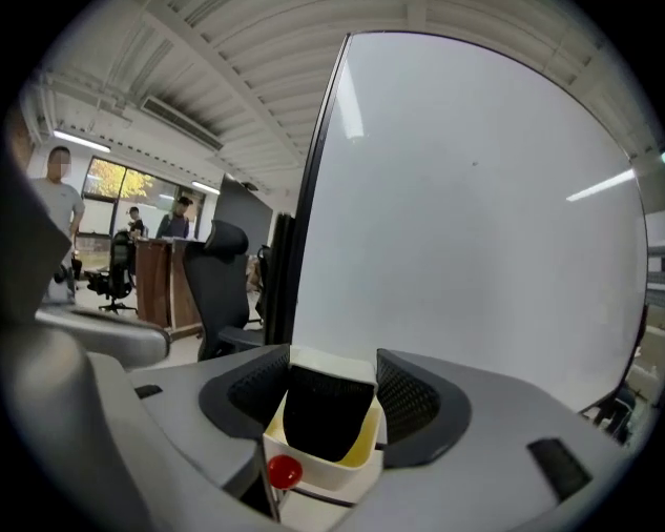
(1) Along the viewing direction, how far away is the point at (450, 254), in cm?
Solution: 14.4 centimetres
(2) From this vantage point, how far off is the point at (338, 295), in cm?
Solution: 17.6 centimetres
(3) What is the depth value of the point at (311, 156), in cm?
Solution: 18.7 centimetres
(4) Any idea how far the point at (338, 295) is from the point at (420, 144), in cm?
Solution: 20.8 centimetres
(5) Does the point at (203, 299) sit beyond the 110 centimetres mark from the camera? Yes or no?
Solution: No
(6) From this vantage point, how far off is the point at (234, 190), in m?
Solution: 1.184 metres
